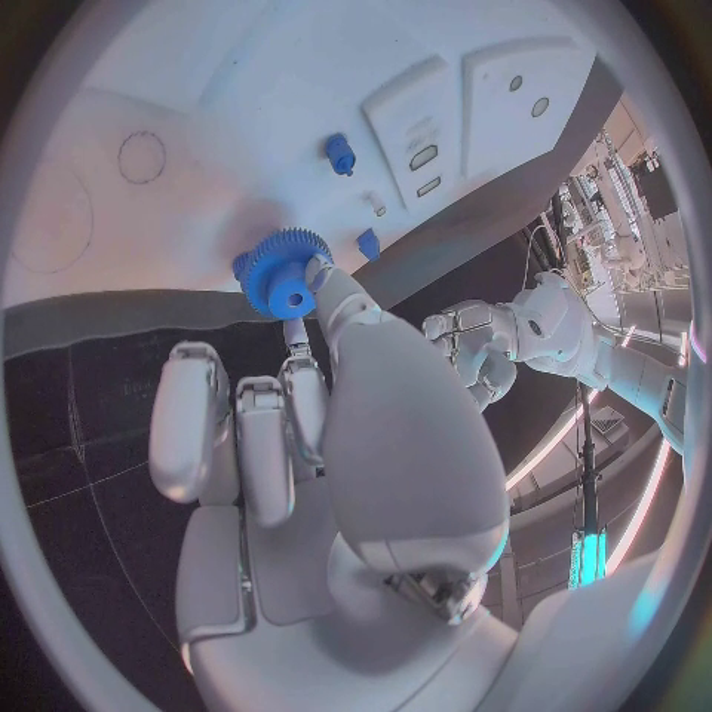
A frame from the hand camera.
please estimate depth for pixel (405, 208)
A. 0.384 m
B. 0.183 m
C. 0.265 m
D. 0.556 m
B.
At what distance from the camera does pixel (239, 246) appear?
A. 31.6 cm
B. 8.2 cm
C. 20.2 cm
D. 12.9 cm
D.
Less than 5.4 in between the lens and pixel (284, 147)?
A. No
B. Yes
B.
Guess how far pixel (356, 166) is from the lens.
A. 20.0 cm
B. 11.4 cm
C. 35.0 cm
B.
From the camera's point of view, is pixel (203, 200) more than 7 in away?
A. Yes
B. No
B.
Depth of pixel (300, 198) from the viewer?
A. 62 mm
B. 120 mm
B.
